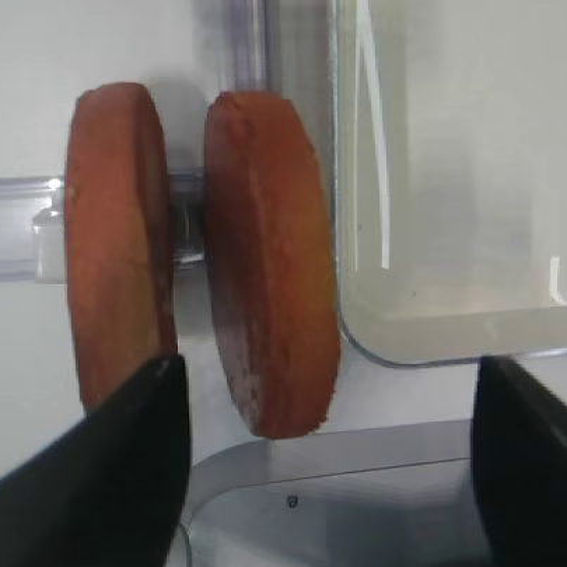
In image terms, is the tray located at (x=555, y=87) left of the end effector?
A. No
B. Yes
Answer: A. No
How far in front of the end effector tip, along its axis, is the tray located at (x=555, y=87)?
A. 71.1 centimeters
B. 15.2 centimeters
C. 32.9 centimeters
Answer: B. 15.2 centimeters
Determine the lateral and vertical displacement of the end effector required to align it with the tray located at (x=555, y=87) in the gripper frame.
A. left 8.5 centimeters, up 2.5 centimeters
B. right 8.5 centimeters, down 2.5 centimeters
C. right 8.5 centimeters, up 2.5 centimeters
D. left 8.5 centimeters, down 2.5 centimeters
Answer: C. right 8.5 centimeters, up 2.5 centimeters
